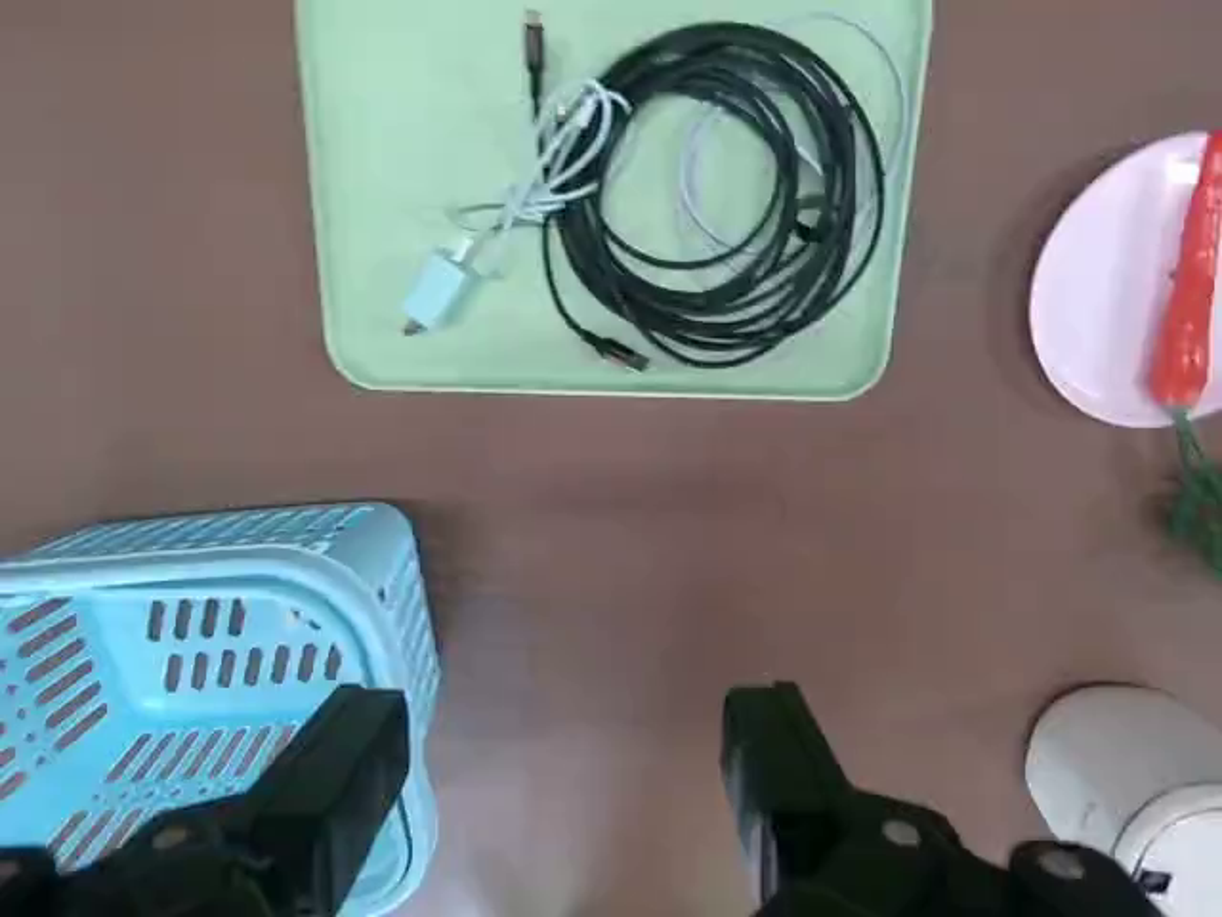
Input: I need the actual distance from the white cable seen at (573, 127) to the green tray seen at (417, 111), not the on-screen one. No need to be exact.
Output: 100mm
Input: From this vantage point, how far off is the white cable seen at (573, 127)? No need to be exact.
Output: 452mm
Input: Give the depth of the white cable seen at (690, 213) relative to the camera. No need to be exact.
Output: 476mm
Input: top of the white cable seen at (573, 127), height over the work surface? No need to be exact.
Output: 20mm
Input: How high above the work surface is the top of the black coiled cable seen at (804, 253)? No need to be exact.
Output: 25mm
